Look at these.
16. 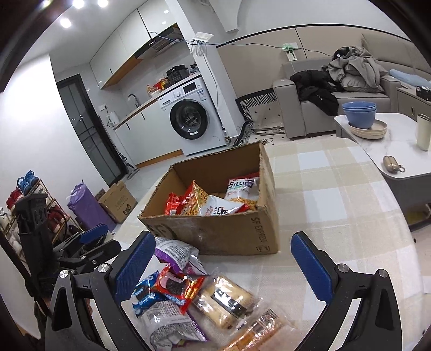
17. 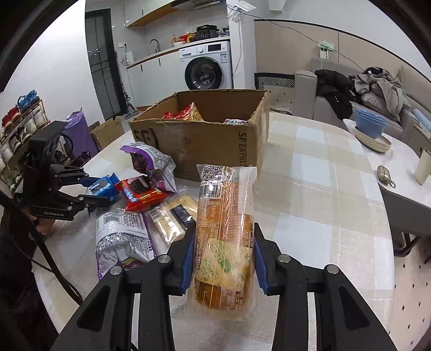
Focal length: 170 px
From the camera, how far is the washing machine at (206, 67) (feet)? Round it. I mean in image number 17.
6
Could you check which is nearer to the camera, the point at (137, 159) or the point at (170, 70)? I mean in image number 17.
point at (137, 159)
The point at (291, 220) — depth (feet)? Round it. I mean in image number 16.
1
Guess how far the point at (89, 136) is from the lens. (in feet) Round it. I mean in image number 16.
7
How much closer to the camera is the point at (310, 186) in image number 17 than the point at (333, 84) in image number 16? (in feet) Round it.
3
